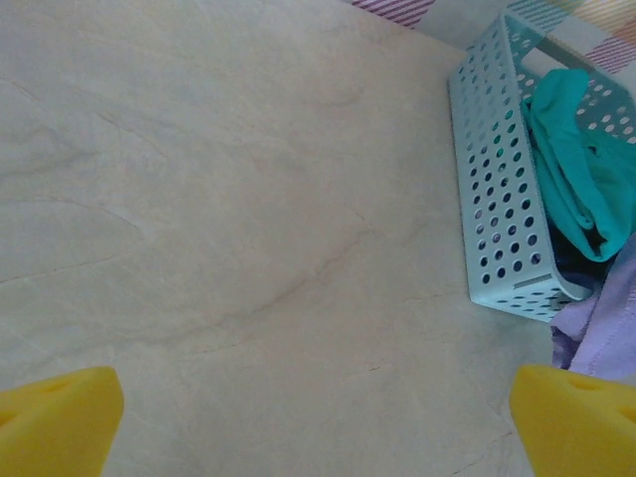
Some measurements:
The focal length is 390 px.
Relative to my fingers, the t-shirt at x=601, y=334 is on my right.
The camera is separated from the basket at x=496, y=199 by 321 millimetres.
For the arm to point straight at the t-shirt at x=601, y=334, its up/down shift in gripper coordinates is 95 millimetres down.
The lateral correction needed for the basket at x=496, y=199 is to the right.
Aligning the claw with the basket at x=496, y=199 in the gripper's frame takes 152 millimetres right and 38 millimetres down.
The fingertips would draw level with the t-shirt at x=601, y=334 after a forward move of 132 millimetres.
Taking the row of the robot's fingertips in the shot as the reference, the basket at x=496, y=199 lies above it.
